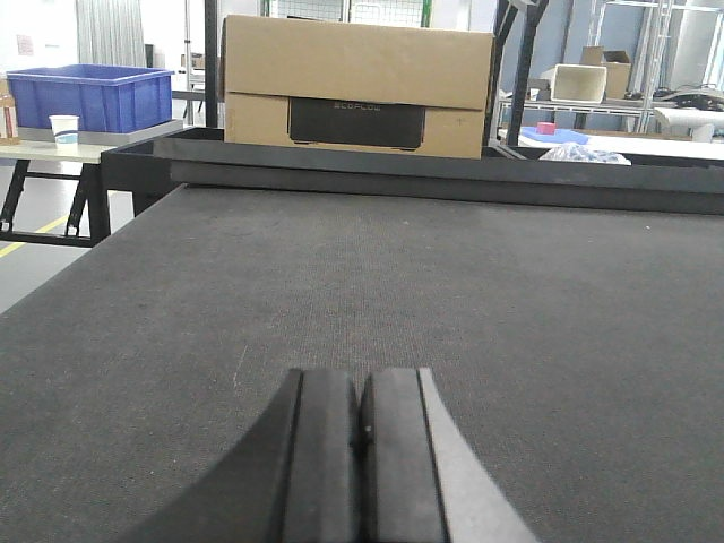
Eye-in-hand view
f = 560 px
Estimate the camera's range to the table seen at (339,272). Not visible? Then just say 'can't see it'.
Roughly 62.3 centimeters

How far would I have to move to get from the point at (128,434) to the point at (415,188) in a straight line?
Roughly 70.1 centimeters

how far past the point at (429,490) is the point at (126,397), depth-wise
Roughly 31.0 centimeters

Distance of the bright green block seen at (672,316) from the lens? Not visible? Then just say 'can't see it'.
can't see it

